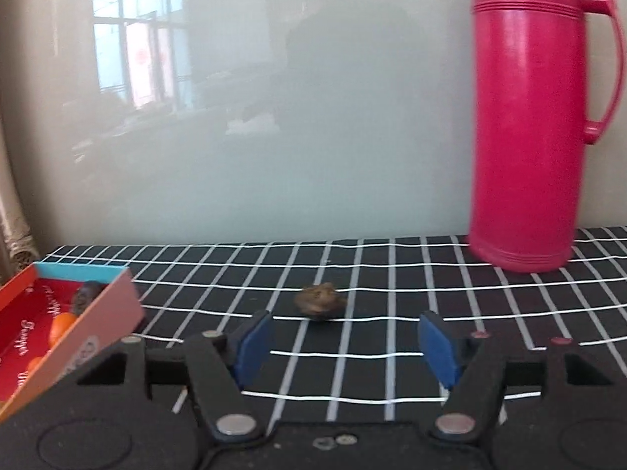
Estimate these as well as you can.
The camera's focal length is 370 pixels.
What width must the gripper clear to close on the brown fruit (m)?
0.033 metres

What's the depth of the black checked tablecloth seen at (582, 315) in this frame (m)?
0.298 metres

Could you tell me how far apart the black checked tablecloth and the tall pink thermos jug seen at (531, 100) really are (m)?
0.215 metres

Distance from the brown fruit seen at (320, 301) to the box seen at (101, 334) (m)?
0.204 metres

